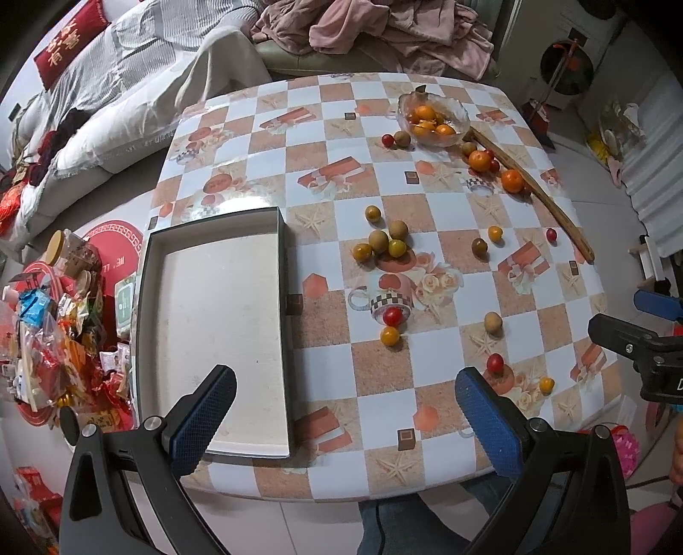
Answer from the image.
Operator: Which is further off, the point at (x=208, y=182) or the point at (x=397, y=320)? Tell me briefly.
Robot: My answer is the point at (x=208, y=182).
Operator: Which is further off, the point at (x=518, y=261) or the point at (x=478, y=86)? Tell me briefly.
Robot: My answer is the point at (x=478, y=86).
Operator: The point at (x=512, y=232): more than 13cm from the lens or not? Reply YES or NO.
Robot: YES.
Operator: how far away is the point at (x=391, y=283) from the point at (x=208, y=182)
Tell me briefly.
Robot: ~33.4cm
Operator: depth of the point at (x=296, y=273)
Tell me briefly.
Robot: Looks like 32.0cm.
